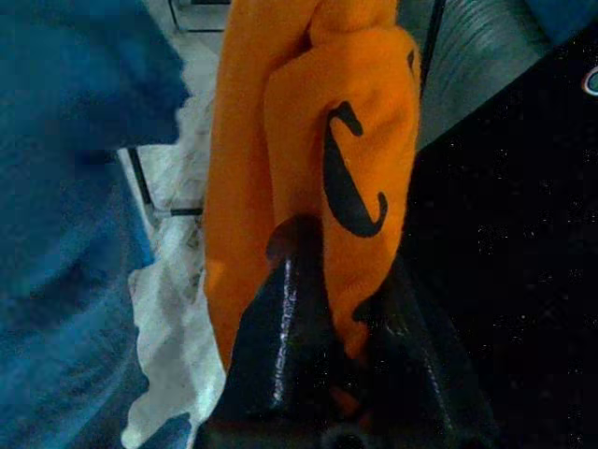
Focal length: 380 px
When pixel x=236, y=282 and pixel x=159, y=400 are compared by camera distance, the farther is pixel x=159, y=400.
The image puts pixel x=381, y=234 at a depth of 2.4 in.
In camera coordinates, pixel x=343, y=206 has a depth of 2.4 in.
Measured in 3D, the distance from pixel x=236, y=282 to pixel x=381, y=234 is 2.8 in.
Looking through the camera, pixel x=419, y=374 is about 2.2 in away.
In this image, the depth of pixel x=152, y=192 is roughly 34.7 in.
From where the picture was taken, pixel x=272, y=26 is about 2.9 in away.
